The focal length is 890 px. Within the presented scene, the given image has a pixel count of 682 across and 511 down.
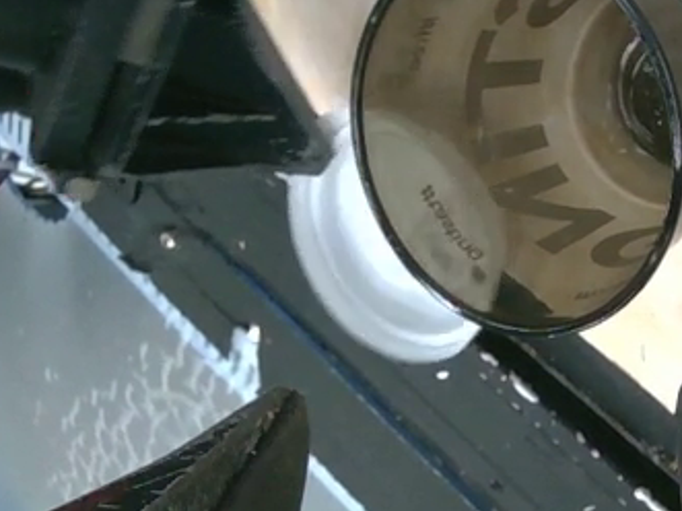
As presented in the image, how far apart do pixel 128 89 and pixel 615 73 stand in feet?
0.450

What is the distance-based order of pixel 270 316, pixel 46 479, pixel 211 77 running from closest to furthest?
1. pixel 211 77
2. pixel 270 316
3. pixel 46 479

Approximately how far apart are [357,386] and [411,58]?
8.12 inches

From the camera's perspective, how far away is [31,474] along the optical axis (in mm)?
677

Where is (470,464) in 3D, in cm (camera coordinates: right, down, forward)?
(5.3, 8.5, 35.9)

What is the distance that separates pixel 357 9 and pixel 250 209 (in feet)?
0.375

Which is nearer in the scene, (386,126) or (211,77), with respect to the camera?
(386,126)

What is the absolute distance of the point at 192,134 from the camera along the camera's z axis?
297 millimetres

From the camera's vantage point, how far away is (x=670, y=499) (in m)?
0.293

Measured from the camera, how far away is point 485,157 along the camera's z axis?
23.7 cm

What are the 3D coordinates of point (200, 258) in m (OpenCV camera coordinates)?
(-0.064, 0.002, 0.447)

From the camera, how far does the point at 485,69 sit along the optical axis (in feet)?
0.762

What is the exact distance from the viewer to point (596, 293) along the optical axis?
0.198m

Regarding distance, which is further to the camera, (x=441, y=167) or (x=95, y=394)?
(x=95, y=394)

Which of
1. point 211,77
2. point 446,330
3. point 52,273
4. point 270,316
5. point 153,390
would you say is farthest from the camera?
point 52,273

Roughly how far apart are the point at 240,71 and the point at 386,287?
103 mm

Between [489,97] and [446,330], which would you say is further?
[446,330]

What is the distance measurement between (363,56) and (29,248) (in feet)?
1.380

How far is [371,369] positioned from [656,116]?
0.583 feet

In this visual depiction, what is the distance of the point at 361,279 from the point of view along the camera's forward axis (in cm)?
35.2

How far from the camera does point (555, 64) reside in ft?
0.820

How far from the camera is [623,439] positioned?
30.3cm

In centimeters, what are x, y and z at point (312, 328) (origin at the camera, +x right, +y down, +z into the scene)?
(-1.1, 3.3, 40.9)
